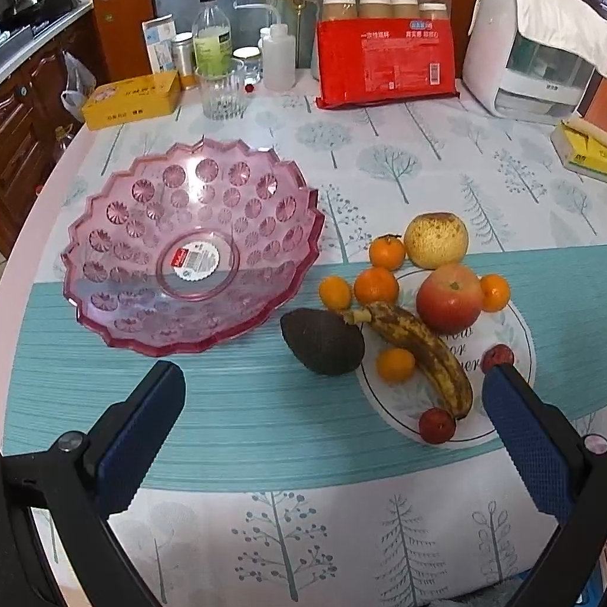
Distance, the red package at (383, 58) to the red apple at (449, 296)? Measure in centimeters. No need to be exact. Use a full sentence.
As the crow flies, the red package at (383, 58) to the red apple at (449, 296) is 44 cm.
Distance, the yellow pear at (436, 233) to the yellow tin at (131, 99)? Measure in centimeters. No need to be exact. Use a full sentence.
As the crow flies, the yellow pear at (436, 233) to the yellow tin at (131, 99) is 56 cm.
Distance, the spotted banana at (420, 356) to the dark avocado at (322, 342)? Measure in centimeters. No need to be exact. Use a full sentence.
As the crow flies, the spotted banana at (420, 356) to the dark avocado at (322, 342) is 10 cm.
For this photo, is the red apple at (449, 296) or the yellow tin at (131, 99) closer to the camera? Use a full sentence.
Of the two, the red apple at (449, 296) and the yellow tin at (131, 99), the one nearest the camera is the red apple.
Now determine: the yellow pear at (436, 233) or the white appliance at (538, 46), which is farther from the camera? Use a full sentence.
Of the two, the yellow pear at (436, 233) and the white appliance at (538, 46), the farther is the white appliance.
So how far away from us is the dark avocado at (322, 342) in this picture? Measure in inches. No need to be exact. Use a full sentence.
From the viewpoint of this photo, the dark avocado at (322, 342) is 12 in away.
